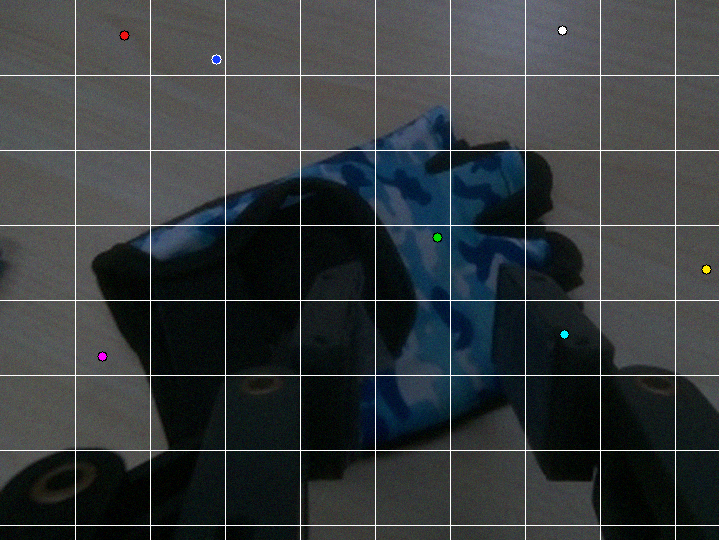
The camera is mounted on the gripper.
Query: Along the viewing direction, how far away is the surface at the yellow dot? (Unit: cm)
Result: 13.7 cm
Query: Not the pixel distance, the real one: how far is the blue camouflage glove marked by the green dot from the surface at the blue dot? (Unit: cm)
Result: 11.2 cm
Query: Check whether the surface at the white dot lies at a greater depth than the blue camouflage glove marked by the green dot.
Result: yes
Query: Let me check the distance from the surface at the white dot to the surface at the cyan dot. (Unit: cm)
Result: 15.0 cm
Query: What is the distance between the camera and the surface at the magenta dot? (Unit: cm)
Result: 14.1 cm
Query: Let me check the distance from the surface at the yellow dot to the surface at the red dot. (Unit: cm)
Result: 21.9 cm
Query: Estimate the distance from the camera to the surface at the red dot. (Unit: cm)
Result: 19.2 cm
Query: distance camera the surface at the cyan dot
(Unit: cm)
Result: 7.2 cm
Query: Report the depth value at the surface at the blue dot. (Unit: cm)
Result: 18.3 cm
